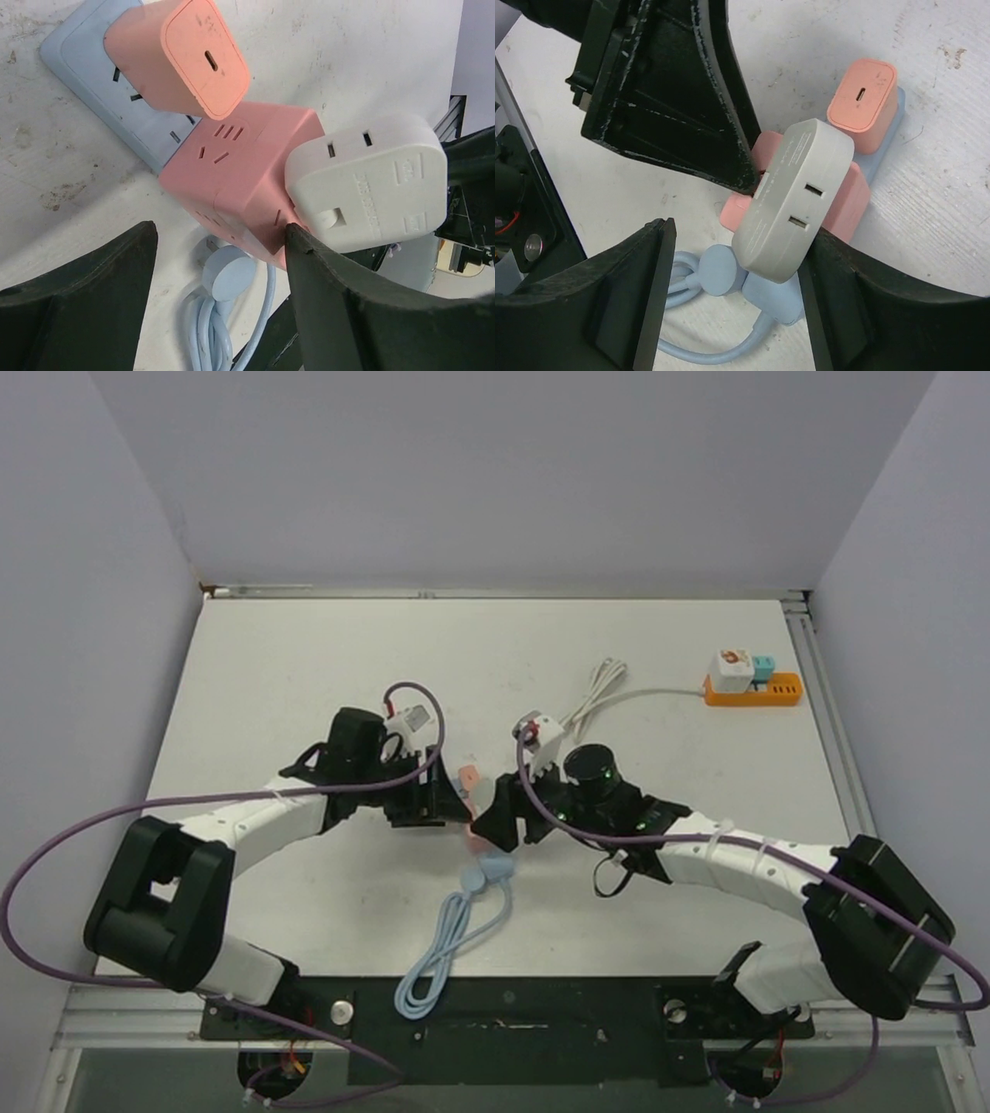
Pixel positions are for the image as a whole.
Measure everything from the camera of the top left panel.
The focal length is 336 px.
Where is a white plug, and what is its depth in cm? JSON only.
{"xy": [365, 181], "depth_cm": 12.6}
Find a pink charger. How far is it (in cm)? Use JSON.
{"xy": [175, 54], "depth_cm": 11.0}
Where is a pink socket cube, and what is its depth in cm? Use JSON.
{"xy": [229, 177], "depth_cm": 14.0}
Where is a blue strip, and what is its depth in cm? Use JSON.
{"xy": [79, 50], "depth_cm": 13.6}
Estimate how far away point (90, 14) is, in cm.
13.5
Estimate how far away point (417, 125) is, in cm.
11.8
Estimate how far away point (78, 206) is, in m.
0.17
